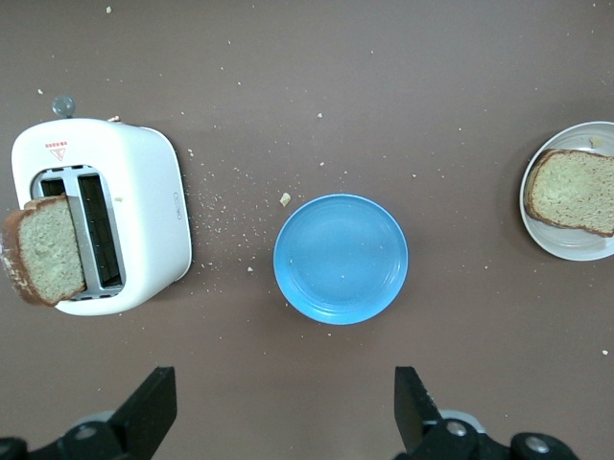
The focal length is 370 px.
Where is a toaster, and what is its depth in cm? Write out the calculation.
Location: (116, 170)
Edge pixels: (86, 119), (122, 310)
Size in pixels = sqrt((122 - 86)**2 + (310 - 119)**2) = 194 px
Physical size ~ 21.3 cm
Depth = focal length * physical size / size in pixels = 370 * 21.3 / 194 = 40.6 cm
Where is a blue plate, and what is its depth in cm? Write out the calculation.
Location: (340, 256)
Edge pixels: (273, 259), (408, 259)
Size in pixels = 408 - 273 = 135 px
Physical size ~ 19.7 cm
Depth = focal length * physical size / size in pixels = 370 * 19.7 / 135 = 54.0 cm
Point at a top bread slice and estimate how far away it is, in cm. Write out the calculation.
Location: (570, 182)
Edge pixels: (569, 149), (569, 227)
Size in pixels = 227 - 149 = 78 px
Physical size ~ 11.0 cm
Depth = focal length * physical size / size in pixels = 370 * 11.0 / 78 = 52.2 cm
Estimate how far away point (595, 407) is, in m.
0.603
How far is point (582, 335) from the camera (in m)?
0.583
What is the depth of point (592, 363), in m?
0.590
